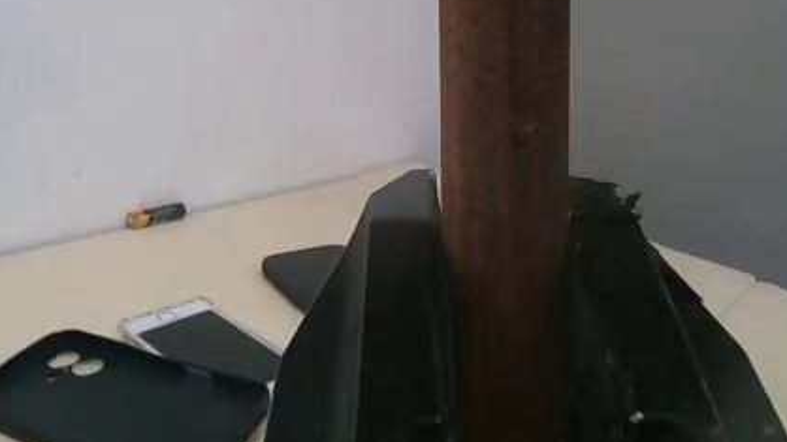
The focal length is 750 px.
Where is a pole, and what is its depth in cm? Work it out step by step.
Pixel: (507, 10)
Opposite edges: (441, 178), (567, 178)
Size in the image = 567 - 441 = 126 px
True size ≈ 1.2 cm
Depth = focal length * true size / size in the image = 750 * 1.2 / 126 = 7.1 cm
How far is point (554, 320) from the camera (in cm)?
7.1
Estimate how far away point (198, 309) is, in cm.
48.4
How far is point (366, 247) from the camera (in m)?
0.074
